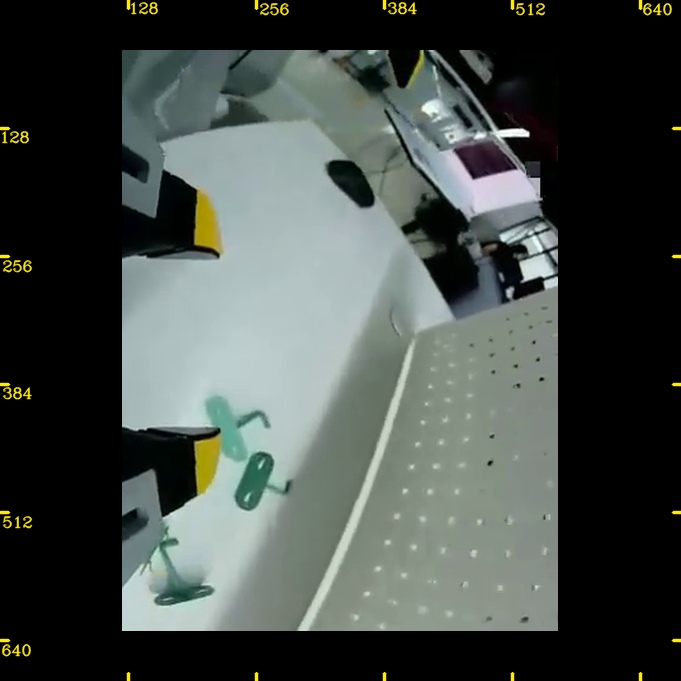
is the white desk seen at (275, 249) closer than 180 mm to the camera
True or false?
False.

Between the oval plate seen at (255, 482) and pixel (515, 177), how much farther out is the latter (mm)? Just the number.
367

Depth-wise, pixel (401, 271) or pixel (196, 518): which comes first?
pixel (196, 518)

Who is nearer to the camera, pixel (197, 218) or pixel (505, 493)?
pixel (197, 218)

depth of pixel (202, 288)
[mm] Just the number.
178

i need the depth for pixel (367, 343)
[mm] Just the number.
312

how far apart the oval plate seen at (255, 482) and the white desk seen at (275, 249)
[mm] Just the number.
203

